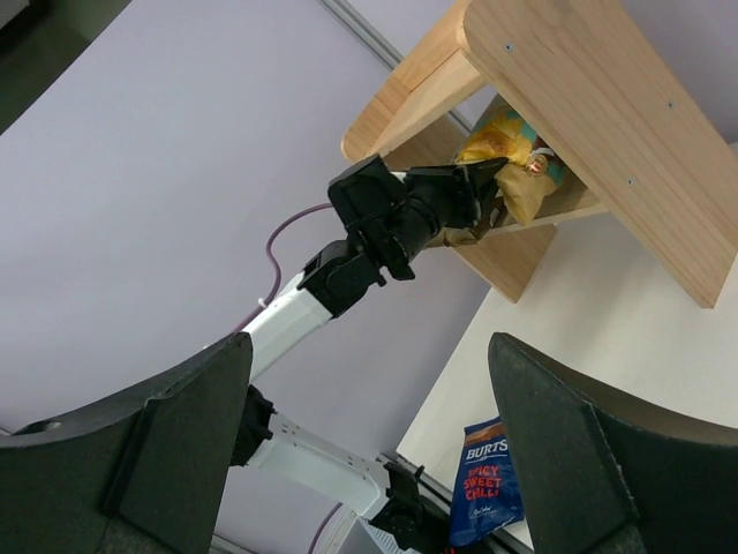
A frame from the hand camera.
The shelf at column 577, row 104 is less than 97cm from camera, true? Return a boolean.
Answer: true
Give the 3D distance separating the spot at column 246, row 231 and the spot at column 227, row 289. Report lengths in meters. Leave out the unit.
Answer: 0.119
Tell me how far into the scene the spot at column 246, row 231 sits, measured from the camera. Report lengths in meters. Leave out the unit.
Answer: 0.896
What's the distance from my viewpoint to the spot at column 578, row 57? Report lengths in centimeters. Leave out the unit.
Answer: 49.7
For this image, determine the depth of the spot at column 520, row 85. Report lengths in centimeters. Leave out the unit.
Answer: 46.6
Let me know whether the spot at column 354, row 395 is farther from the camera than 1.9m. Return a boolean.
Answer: false
